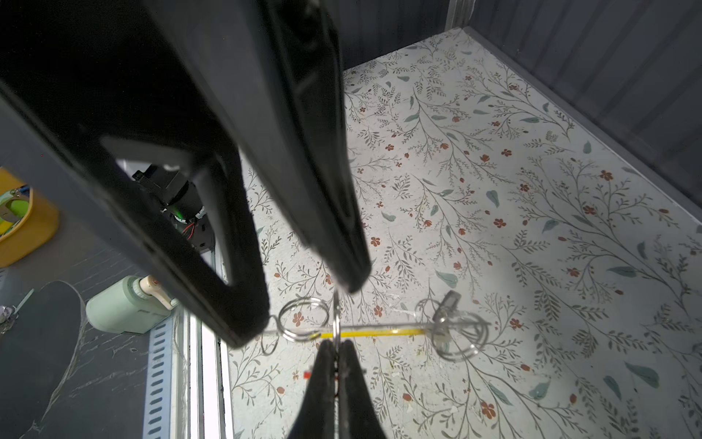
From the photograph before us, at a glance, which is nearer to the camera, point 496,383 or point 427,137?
point 496,383

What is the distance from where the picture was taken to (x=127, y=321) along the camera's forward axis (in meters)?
0.360

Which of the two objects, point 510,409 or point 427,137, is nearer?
point 510,409

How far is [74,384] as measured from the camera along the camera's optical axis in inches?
15.22

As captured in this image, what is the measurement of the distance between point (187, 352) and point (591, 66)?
83.7 centimetres

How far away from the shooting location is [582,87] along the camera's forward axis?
477mm

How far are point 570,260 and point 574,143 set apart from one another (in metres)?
0.218

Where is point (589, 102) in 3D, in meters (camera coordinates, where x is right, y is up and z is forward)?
(0.487, 0.201, 0.474)

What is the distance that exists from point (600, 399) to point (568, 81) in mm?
526

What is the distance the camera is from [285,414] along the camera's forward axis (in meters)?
0.326

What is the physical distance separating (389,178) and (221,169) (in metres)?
0.408

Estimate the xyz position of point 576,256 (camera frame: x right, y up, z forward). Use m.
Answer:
(0.346, -0.058, 0.356)

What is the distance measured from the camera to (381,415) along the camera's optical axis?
0.309 metres

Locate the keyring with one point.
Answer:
[336,323]

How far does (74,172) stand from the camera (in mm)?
52

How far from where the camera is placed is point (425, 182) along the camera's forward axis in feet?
1.495

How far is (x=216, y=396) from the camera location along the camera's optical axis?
350mm

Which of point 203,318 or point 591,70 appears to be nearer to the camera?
point 203,318
